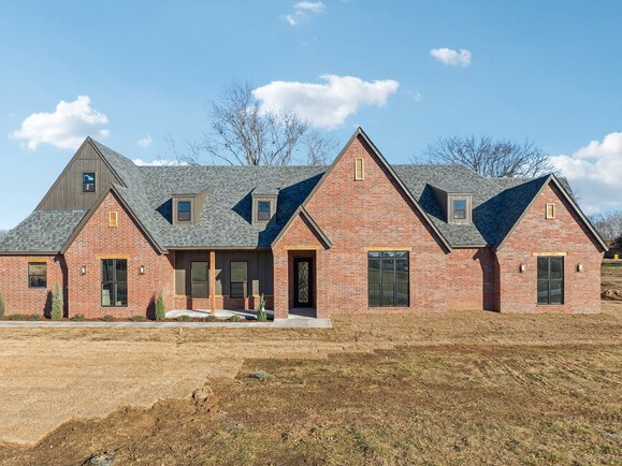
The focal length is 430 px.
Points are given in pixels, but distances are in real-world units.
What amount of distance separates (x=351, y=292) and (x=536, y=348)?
28.9ft

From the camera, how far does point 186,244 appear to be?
882 inches

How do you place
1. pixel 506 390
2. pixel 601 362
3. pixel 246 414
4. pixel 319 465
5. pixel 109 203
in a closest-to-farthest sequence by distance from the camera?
pixel 319 465 < pixel 246 414 < pixel 506 390 < pixel 601 362 < pixel 109 203

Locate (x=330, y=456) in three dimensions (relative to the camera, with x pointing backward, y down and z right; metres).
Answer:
(-7.19, 3.73, 0.32)

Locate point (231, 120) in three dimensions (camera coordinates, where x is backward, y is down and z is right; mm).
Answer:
(-46013, -12023, -8521)

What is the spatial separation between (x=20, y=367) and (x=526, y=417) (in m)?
13.5

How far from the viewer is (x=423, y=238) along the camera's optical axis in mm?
21987

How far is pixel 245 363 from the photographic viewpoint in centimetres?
1316

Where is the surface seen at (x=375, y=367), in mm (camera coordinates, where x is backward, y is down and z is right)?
(-12632, 3928, 1875)

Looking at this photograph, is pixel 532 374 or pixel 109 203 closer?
pixel 532 374

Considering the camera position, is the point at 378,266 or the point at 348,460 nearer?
the point at 348,460

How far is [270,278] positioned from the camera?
23.1 m

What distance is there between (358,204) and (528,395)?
13.2 m

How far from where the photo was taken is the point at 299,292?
24.6m

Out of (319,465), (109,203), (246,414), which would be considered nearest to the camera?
(319,465)

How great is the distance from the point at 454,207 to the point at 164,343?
659 inches

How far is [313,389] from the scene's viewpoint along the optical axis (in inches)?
422

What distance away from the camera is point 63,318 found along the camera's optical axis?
2099cm

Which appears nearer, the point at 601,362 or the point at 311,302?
the point at 601,362

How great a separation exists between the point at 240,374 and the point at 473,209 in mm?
18054

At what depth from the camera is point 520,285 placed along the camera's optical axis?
22565 mm

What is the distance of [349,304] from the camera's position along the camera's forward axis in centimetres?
2179

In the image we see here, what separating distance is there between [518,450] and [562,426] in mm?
1665
